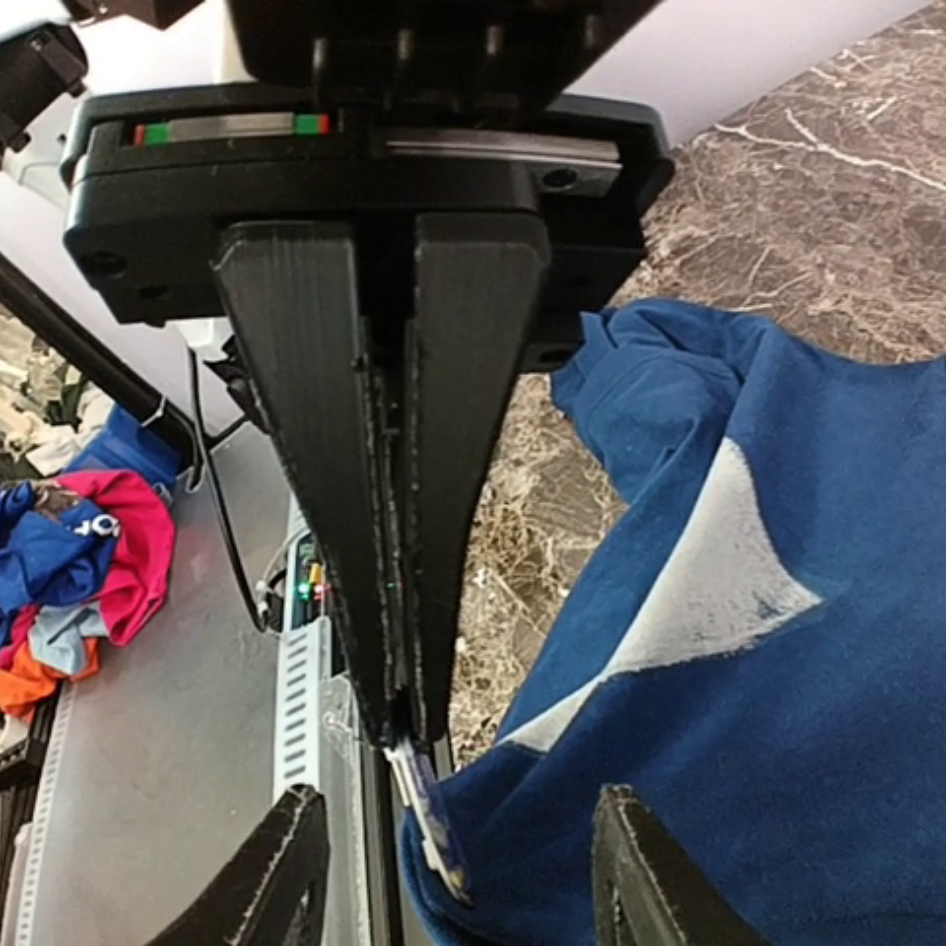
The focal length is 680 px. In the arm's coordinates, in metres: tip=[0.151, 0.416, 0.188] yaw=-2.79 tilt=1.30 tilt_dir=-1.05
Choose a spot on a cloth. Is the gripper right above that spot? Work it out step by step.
Cloth: pixel (830, 645)
Going straight down, the gripper lands at: (722, 914)
Error right in the image ~ 0.062 m
Error up in the image ~ 0.055 m
Image right, in the arm's axes = (cos(yaw), sin(yaw)) = (cos(-2.79), sin(-2.79)) = (-0.939, -0.344)
Image up, in the arm's axes = (-sin(yaw), cos(yaw)) = (0.344, -0.939)
Move = error right * image right + error up * image up = 0.062 * (-0.939, -0.344) + 0.055 * (0.344, -0.939) = (-0.039, -0.073) m
Goal = tip + move = (0.151, 0.416) + (-0.039, -0.073) = (0.112, 0.343) m
Length of the move = sqrt((-0.039)**2 + (-0.073)**2) = 0.083 m
Lined up (within 0.02 m)? 0.083 >= 0.02, so no
